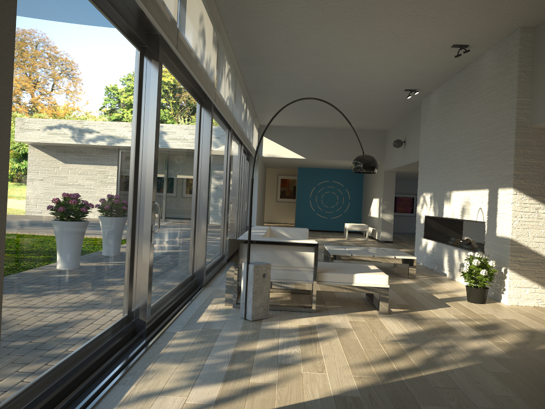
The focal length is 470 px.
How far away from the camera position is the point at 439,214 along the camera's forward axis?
7.54m

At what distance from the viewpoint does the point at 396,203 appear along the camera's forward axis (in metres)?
17.4

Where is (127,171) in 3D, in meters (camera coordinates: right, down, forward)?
(-1.00, -0.19, 3.27)

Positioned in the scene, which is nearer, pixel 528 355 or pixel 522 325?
pixel 528 355

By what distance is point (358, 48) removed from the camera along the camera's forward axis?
616cm

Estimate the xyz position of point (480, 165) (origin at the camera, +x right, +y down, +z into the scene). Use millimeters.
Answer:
(2667, -416, 6041)

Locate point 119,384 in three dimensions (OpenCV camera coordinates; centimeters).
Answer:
(-82, 100, 253)

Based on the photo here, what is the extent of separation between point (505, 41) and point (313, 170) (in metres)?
11.0

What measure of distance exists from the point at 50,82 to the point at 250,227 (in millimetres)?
2163

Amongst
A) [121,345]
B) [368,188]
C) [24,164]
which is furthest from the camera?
[368,188]

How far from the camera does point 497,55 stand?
5686 millimetres

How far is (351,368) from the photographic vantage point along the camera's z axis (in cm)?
296

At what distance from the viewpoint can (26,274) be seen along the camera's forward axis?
2048 millimetres

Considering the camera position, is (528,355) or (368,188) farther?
(368,188)

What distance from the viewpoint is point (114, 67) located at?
116 inches

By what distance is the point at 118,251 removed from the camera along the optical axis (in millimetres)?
3176

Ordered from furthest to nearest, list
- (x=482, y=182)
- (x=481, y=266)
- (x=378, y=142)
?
(x=378, y=142) → (x=482, y=182) → (x=481, y=266)

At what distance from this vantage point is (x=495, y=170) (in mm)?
5612

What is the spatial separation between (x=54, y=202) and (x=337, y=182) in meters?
14.5

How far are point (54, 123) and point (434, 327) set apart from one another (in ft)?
11.1

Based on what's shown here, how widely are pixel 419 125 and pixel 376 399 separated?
7.89 meters

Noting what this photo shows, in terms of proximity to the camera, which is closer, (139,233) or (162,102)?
(139,233)

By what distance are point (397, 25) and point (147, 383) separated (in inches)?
178
